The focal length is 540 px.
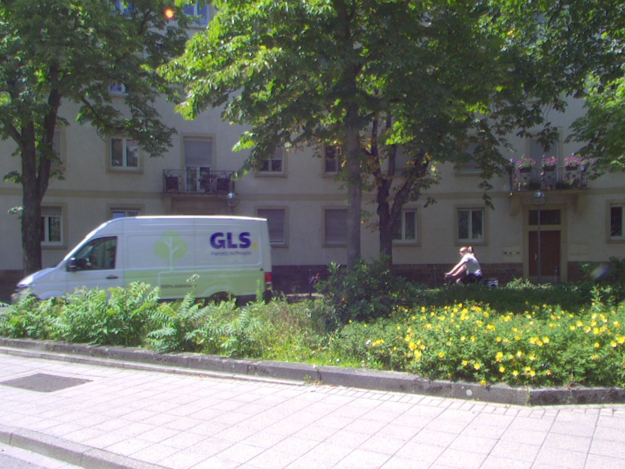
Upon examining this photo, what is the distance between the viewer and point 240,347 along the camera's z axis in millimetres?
7052

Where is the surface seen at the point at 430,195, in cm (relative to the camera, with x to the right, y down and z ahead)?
(533, -168, 2449)

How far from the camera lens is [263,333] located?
25.5ft

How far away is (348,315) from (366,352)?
4.88ft

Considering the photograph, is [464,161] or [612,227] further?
[612,227]

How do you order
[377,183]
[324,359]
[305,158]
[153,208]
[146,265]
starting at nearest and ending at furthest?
[324,359] < [146,265] < [377,183] < [153,208] < [305,158]

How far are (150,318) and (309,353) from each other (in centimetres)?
318

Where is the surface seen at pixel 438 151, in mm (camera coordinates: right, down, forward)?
(2134, -1348, 9267)

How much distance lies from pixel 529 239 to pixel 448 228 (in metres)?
3.61

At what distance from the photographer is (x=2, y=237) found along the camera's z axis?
2063 centimetres

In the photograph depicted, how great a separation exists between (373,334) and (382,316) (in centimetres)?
127

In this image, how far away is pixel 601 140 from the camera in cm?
1918

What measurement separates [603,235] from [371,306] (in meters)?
19.8

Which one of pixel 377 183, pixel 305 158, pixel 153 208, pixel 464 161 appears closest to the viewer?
pixel 464 161

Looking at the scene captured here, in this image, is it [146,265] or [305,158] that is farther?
[305,158]

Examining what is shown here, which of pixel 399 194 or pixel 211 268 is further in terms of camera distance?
pixel 399 194

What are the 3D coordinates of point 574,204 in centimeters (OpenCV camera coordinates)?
(1139, -125, 2366)

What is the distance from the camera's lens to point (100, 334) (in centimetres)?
845

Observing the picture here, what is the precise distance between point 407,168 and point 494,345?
15.2 meters

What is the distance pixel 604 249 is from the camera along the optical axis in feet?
76.4

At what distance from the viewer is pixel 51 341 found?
8.80 m

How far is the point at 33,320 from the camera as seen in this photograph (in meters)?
9.46

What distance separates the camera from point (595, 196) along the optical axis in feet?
77.0
